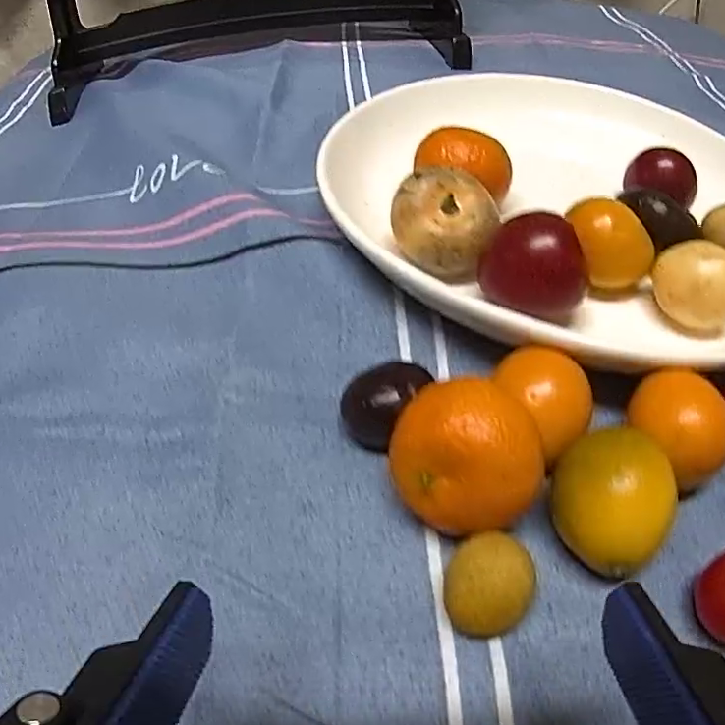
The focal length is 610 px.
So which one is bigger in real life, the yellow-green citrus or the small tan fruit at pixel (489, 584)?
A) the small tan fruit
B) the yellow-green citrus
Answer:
B
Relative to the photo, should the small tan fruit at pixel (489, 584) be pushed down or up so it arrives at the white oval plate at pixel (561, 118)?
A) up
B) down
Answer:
A
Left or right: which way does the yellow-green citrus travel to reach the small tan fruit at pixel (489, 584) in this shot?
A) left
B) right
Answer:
A
